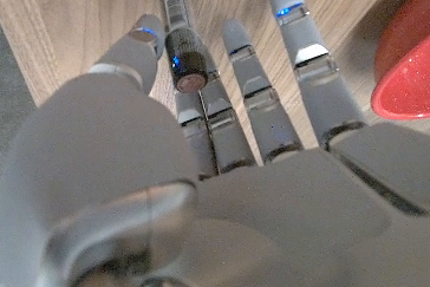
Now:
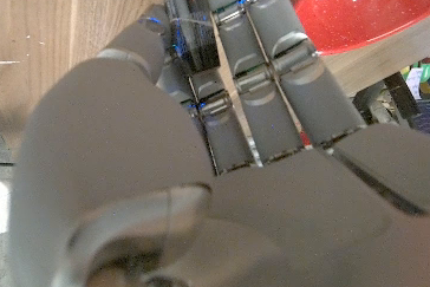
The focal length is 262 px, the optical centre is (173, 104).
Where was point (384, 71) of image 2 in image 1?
out of view
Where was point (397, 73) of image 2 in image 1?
out of view
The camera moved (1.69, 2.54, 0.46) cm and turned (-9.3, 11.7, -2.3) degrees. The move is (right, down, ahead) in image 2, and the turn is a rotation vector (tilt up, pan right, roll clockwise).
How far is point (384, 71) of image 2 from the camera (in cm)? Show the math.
Same point in image 1: out of view, so can't triangulate
Depth by eye ≈ 51.8 cm
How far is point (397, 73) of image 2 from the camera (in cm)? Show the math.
Same point in image 1: out of view, so can't triangulate
Depth by eye ≈ 58.9 cm
